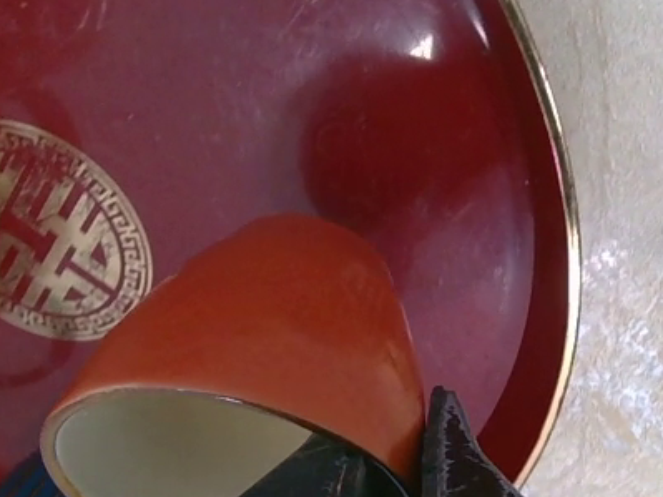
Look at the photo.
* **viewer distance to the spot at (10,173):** 0.21m
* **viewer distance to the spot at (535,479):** 0.22m
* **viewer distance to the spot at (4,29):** 0.18m
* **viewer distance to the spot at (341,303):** 0.12m
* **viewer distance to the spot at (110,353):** 0.11m
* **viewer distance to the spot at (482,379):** 0.19m
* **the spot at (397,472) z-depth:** 0.10m
